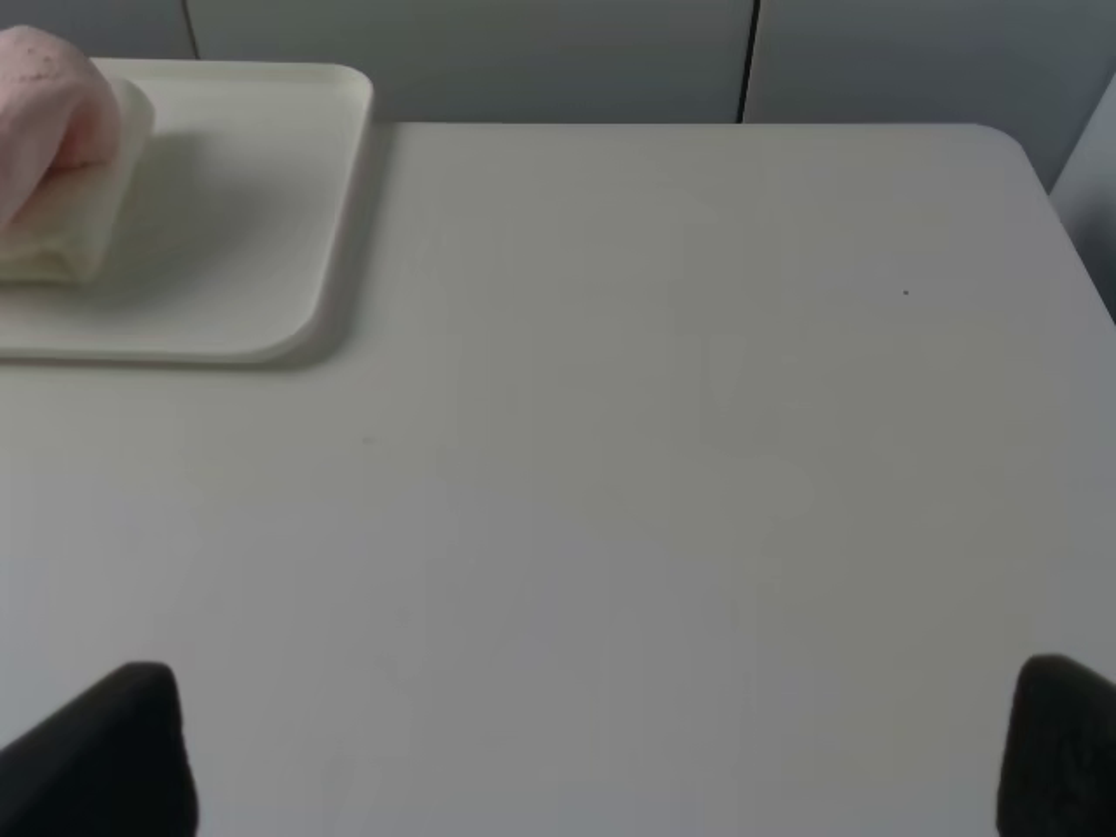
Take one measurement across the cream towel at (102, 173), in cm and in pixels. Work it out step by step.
Actual size ≈ 11.8 cm
Edge pixels: (26, 282), (151, 103)
Size in pixels = √((151 − 26)² + (282 − 103)²) = 218 px
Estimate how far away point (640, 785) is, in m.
0.378
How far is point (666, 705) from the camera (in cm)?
39.7
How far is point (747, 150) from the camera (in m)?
0.615
